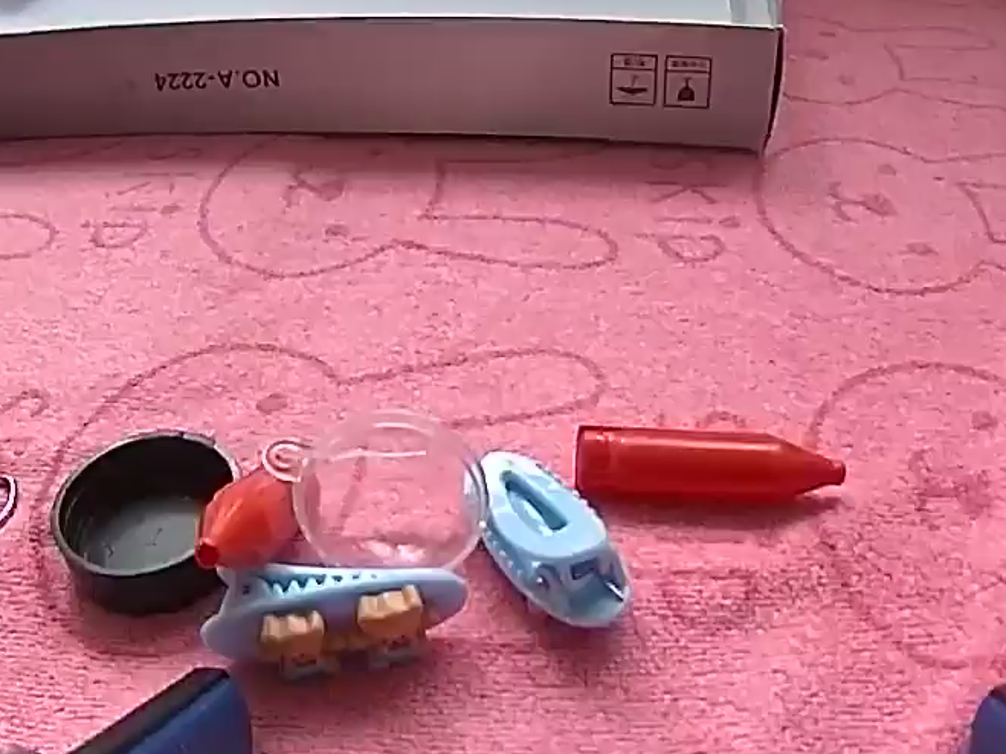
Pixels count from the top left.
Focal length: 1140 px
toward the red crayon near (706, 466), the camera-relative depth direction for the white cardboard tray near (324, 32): closer
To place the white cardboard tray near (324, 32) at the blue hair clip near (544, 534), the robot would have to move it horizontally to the right in the image.
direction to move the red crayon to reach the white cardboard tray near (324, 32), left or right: left
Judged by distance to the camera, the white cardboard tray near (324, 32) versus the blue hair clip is farther.
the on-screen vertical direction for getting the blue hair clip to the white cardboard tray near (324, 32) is up
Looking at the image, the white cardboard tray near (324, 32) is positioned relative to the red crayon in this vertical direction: up.
